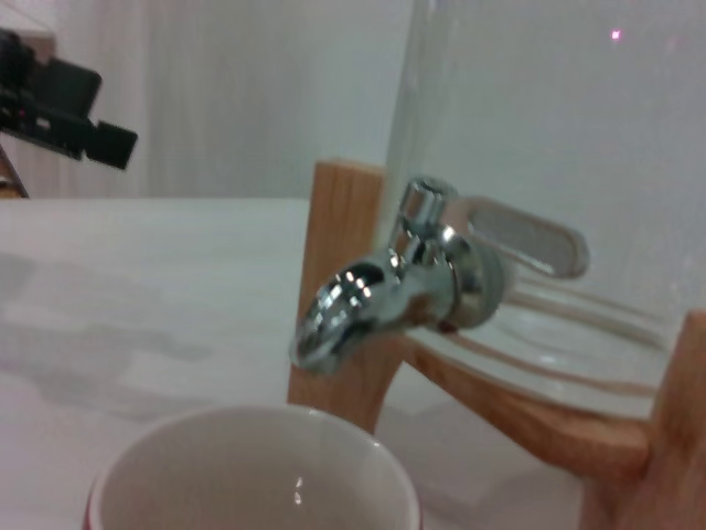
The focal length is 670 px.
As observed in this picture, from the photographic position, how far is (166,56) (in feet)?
3.207

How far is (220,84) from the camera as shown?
886 millimetres

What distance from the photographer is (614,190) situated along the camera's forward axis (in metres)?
0.193

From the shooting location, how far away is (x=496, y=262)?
20.4cm

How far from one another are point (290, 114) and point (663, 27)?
25.18 inches

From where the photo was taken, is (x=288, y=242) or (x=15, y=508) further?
(x=288, y=242)

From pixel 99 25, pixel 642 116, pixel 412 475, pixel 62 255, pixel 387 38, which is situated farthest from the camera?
pixel 99 25

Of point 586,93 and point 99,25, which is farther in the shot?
point 99,25

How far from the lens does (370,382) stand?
30.8cm

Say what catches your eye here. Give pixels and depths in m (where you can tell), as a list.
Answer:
- cup [254, 468]
- faucet [403, 277]: 0.197 m

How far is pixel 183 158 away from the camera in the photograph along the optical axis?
38.84 inches

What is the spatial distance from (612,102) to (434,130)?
5.5 cm

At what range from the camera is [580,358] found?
21.2 cm

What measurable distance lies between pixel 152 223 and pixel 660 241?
1.774ft

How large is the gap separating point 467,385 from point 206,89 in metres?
0.781

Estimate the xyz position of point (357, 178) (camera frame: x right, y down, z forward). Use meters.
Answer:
(-0.001, -0.038, 0.281)

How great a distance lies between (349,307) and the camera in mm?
192

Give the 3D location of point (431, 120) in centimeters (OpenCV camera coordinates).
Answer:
(2.3, -4.8, 21.7)
